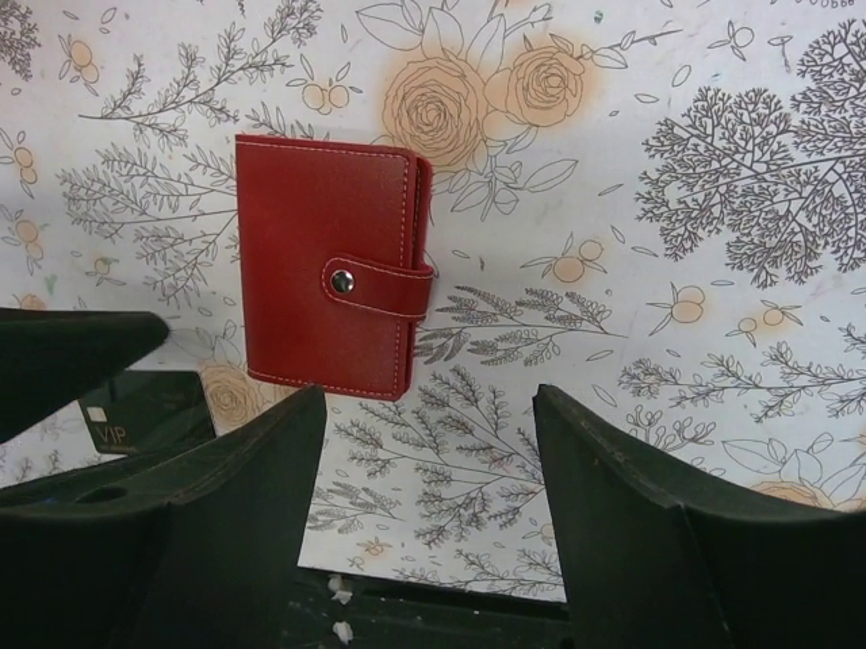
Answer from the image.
The true width of the card holder at x=332, y=212 is 7.8 centimeters.
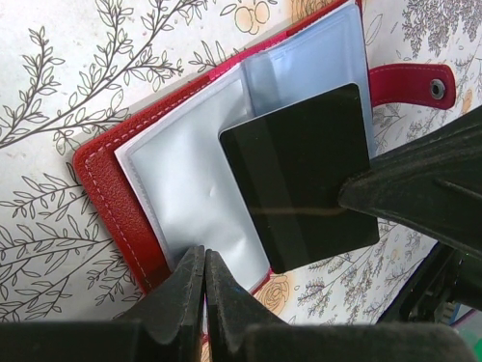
The true width of the black card at x=291, y=157 is 5.3 centimeters.
